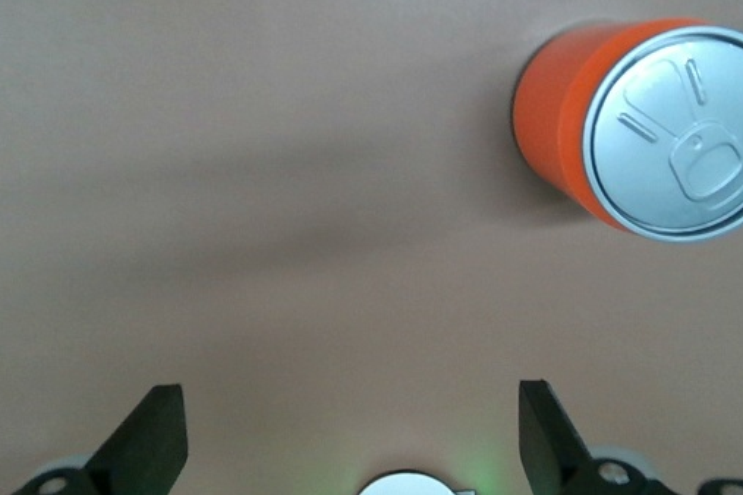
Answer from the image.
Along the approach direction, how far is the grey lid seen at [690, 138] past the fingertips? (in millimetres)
Roughly 269 mm.

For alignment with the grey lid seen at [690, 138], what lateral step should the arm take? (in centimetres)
Close to 24 cm right.

